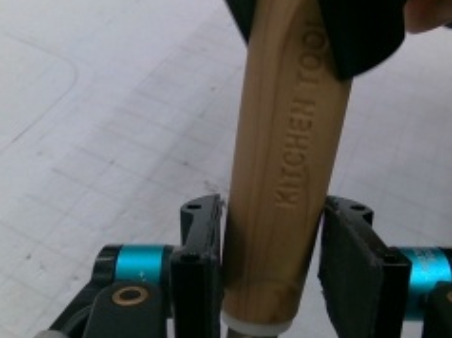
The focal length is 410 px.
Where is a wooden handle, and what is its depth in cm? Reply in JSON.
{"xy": [295, 92], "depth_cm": 7.8}
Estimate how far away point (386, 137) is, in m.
0.264
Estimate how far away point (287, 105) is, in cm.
7.9
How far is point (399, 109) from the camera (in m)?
0.282
